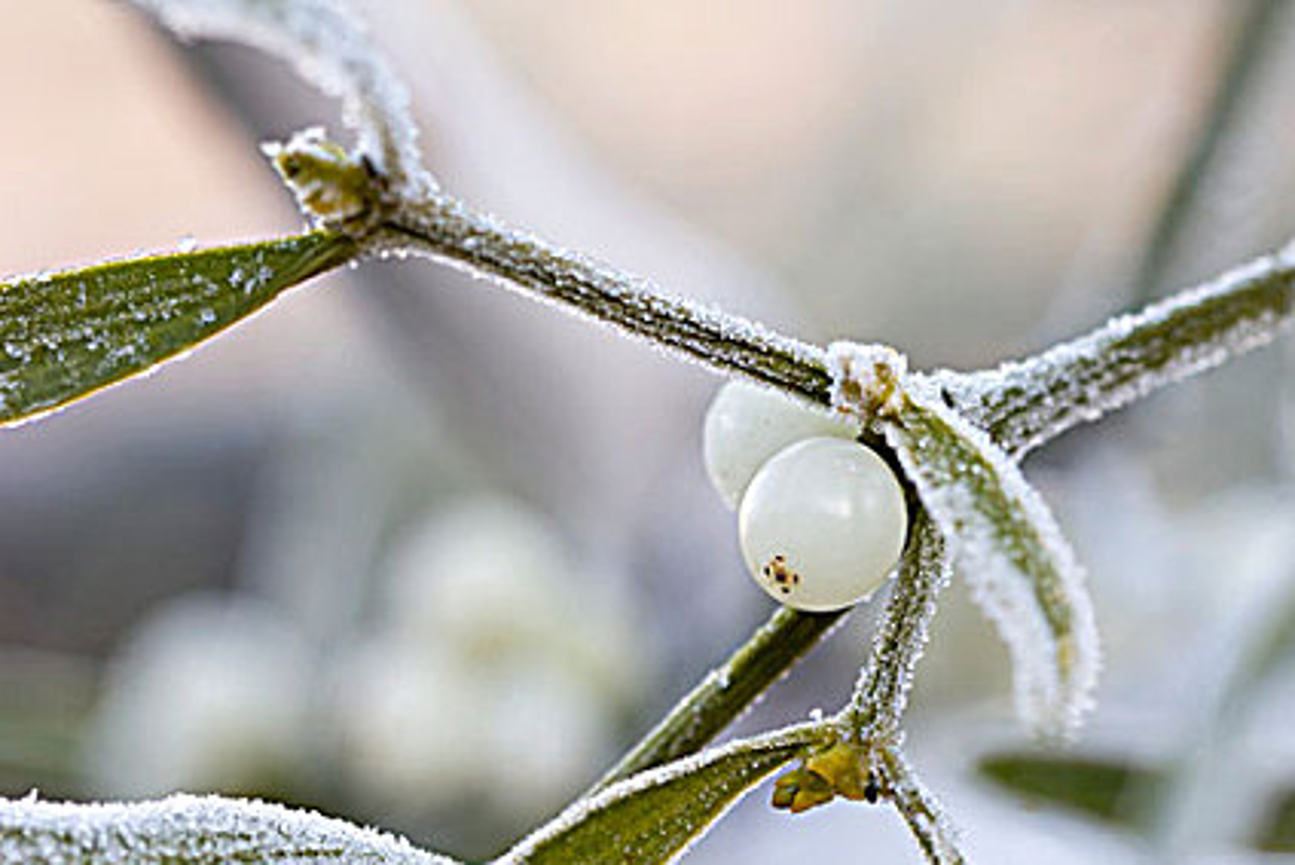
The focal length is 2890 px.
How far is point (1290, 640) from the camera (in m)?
0.206
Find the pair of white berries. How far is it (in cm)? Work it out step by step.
Location: (804, 496)
Edges: (725, 386), (871, 591)
Size in pixels = sqrt((871 - 725)^2 + (591 - 386)^2) = 252 px
True size: about 1.2 cm
Distance = focal length * true size / size in pixels = 2890 * 1.2 / 252 = 13.8 cm
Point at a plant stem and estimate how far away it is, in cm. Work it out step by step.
Location: (603, 294)
Edges: (389, 212), (829, 380)
Size in pixels = sqrt((829 - 389)^2 + (380 - 212)^2) = 471 px
True size: about 2.2 cm
Distance = focal length * true size / size in pixels = 2890 * 2.2 / 471 = 13.5 cm
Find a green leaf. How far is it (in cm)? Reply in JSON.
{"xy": [1293, 808], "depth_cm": 21.0}
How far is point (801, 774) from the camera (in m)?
0.138
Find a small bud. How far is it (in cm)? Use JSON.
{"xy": [325, 178], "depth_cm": 13.2}
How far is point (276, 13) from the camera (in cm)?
12.8
